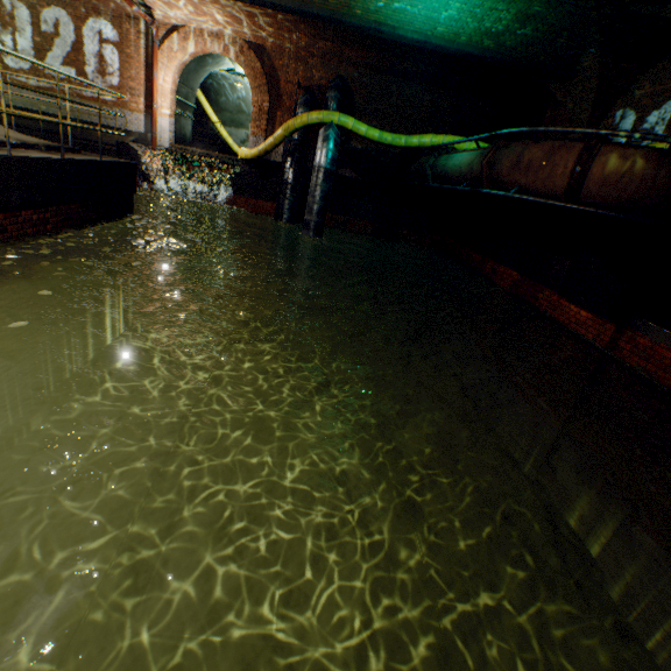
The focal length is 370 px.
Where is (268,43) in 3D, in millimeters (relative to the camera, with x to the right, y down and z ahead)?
(-2469, -10655, 13501)

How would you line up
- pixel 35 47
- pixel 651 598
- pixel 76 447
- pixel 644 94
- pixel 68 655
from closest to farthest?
pixel 68 655 < pixel 651 598 < pixel 76 447 < pixel 644 94 < pixel 35 47

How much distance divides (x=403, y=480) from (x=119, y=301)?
8153 millimetres

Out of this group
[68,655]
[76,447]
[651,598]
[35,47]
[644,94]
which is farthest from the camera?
[35,47]

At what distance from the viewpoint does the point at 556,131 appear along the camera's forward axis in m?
6.14

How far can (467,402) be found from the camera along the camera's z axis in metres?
10.5

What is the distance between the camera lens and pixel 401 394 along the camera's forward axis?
37.8 feet

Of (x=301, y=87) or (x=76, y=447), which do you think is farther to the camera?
(x=301, y=87)

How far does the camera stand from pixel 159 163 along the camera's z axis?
13.0m

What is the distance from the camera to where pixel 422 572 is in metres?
6.45

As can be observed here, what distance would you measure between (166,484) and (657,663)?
7.72 metres

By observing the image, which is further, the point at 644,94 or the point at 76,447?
the point at 644,94

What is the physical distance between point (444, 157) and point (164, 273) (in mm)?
11129

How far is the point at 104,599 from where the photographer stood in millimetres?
4991

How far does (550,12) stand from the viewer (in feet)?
27.4

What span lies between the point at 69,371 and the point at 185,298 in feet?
22.9

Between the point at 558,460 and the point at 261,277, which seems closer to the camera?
the point at 558,460

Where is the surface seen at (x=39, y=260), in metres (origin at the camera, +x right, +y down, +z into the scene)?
(-5.04, -1.27, 6.14)

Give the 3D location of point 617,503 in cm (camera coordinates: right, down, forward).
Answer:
(447, 268, 611)

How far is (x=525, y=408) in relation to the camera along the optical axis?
8.37m

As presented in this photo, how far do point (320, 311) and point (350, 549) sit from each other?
9873 millimetres

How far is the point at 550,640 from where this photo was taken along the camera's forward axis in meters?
5.48

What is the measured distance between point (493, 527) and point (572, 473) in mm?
1765
